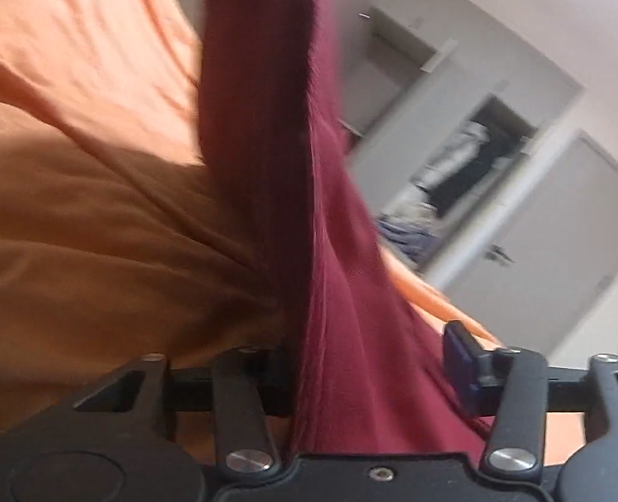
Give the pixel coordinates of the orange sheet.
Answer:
[28,110]

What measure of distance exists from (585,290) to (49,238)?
326.8 cm

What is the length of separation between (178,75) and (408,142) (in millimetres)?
2677

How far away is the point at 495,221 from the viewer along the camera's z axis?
9.651 ft

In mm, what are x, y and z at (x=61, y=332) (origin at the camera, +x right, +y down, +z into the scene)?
(-121, 40, 191)

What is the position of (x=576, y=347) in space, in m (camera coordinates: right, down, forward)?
(1.866, 0.725, 2.729)

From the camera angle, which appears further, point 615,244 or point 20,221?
point 615,244

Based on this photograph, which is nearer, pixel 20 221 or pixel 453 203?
pixel 20 221

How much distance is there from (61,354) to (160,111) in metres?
0.384

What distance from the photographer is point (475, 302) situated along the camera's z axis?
2.983m

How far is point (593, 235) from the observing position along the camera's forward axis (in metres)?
2.708

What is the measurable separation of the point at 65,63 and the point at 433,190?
10.051 ft

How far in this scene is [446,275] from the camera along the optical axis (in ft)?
10.001

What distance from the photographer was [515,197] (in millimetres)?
2896

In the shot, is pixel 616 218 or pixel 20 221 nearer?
pixel 20 221

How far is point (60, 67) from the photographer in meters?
0.312

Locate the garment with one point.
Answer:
(268,98)

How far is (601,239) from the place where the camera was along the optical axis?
105.79 inches

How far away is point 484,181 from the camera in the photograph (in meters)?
3.056
